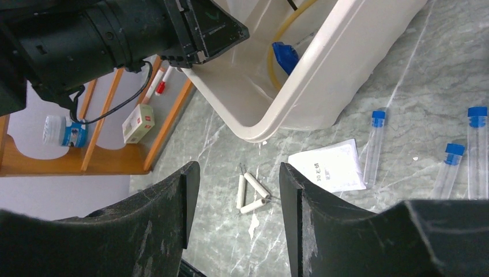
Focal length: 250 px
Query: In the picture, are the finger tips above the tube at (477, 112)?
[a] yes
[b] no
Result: [b] no
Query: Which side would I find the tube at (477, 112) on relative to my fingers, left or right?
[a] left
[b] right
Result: [b] right
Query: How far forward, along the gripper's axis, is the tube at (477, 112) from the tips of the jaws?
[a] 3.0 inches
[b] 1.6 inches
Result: [a] 3.0 inches
